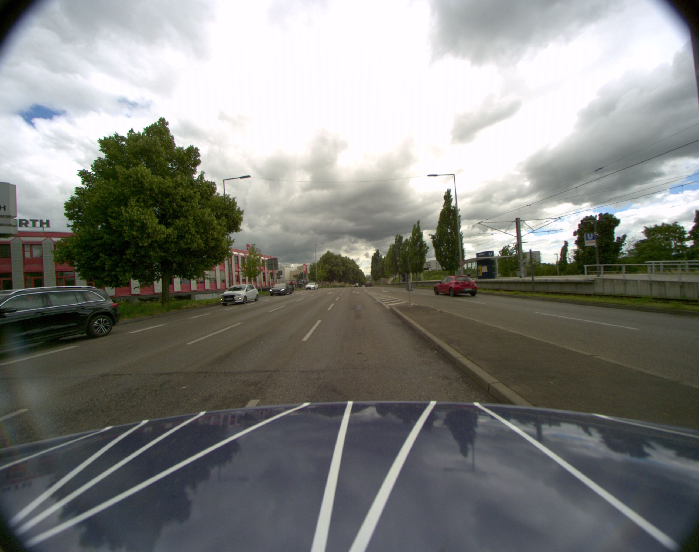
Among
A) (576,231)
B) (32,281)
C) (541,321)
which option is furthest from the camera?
(576,231)

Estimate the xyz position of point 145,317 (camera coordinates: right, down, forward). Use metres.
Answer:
(-10.43, 1.96, 12.47)

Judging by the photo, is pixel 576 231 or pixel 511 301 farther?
pixel 576 231

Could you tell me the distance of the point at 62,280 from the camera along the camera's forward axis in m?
26.1

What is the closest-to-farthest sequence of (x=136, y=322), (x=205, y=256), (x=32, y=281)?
(x=136, y=322) < (x=205, y=256) < (x=32, y=281)

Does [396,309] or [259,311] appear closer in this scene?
[396,309]

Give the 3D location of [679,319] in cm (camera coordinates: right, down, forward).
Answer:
(1035, 128, 772)

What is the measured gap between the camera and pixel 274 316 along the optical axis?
37.4ft

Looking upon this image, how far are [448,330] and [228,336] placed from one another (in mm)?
6531

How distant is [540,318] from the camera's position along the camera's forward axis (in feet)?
28.7

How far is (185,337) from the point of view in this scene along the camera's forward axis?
306 inches

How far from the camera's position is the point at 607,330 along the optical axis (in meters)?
6.63

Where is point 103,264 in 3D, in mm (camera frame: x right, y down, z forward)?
(-12948, -722, 12859)

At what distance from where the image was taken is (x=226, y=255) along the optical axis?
1954 centimetres

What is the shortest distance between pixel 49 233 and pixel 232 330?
3271 centimetres

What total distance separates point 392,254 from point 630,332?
137 feet

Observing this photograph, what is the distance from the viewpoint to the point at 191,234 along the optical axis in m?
14.2

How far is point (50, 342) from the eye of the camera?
6.58 m

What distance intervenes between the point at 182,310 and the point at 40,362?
9884 mm

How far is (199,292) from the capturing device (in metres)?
35.4

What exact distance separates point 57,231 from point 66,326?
2996 cm

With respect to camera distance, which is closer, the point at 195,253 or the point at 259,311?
the point at 259,311

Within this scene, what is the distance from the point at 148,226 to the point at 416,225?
32.6 metres
